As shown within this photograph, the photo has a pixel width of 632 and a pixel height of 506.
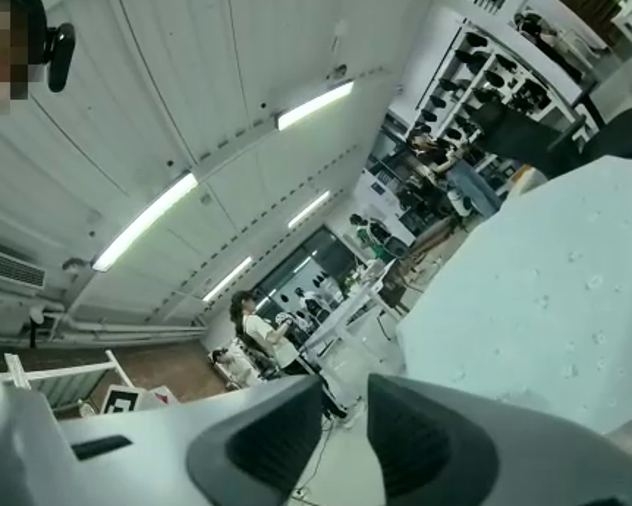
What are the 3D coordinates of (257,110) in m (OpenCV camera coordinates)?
(-0.683, -1.598, 2.264)

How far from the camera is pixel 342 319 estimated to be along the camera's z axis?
5.195ft

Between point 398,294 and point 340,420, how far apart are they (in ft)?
4.953

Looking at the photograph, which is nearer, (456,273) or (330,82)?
(456,273)

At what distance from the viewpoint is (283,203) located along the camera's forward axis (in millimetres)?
4370

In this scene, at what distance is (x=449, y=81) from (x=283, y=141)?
237.9 centimetres

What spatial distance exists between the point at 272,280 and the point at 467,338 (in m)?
4.445

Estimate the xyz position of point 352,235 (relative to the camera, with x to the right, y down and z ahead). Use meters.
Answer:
(0.751, -0.368, 4.505)

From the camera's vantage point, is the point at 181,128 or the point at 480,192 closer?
the point at 181,128

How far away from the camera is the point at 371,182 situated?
4757 mm

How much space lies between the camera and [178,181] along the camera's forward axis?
1.761 meters

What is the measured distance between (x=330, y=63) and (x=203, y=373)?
5.603 m

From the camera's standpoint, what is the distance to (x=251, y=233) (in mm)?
4156

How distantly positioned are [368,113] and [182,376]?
601.9 centimetres

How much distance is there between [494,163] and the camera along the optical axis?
99.42 inches

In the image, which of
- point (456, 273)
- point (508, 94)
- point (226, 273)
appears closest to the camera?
point (456, 273)

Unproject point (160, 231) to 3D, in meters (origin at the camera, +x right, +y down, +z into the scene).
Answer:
(-1.924, -0.288, 2.486)

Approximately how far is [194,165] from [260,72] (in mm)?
1164

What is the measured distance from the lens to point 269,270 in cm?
459.7

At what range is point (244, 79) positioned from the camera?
1832 mm

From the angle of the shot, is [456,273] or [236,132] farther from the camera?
[236,132]

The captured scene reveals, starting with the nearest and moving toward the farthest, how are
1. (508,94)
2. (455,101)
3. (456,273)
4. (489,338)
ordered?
(489,338) → (456,273) → (508,94) → (455,101)

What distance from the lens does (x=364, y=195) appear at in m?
4.717
